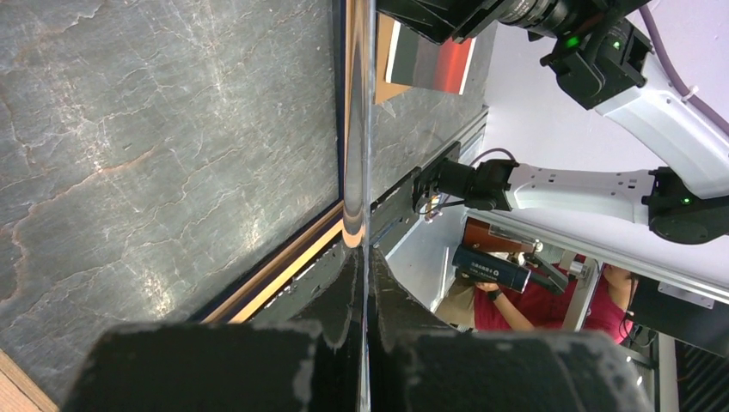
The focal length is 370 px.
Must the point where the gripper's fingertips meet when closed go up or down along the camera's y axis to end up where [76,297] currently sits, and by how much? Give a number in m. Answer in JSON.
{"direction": "down", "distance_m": 0.035}

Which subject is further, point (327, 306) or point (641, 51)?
point (641, 51)

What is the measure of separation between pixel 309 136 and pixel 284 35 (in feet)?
0.315

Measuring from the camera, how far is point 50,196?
0.192 m

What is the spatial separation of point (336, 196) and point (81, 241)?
0.260 meters

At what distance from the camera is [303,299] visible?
0.446 meters

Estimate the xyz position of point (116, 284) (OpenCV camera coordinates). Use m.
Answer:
(-0.164, 0.049, 0.238)

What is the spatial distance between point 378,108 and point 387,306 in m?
0.394

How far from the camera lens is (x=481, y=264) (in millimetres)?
1052

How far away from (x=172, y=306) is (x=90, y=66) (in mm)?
175

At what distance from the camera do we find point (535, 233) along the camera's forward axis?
3.226 ft

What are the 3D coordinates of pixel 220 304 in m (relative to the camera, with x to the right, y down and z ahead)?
(-0.131, 0.084, 0.323)

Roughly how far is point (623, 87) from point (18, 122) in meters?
0.456

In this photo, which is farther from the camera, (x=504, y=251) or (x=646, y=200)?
(x=504, y=251)

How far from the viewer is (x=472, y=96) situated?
2.535 ft

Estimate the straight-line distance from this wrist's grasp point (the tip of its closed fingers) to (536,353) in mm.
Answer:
118

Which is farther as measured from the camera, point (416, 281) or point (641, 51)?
point (416, 281)

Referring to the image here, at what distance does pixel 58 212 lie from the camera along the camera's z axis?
0.197 m

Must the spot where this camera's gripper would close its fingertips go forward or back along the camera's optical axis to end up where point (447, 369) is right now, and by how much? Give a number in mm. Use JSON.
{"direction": "back", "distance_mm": 118}

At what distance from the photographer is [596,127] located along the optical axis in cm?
80.6

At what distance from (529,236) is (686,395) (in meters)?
4.170

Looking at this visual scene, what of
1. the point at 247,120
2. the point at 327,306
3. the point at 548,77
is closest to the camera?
the point at 327,306

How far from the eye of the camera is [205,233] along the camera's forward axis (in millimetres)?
288

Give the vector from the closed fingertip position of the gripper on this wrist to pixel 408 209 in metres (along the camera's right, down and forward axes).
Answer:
(0.068, -0.015, 0.499)

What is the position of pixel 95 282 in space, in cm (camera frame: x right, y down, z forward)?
(-16.8, 4.6, 22.5)

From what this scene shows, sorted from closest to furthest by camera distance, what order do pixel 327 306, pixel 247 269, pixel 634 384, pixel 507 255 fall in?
pixel 634 384 < pixel 327 306 < pixel 247 269 < pixel 507 255

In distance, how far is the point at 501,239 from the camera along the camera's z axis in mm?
1087
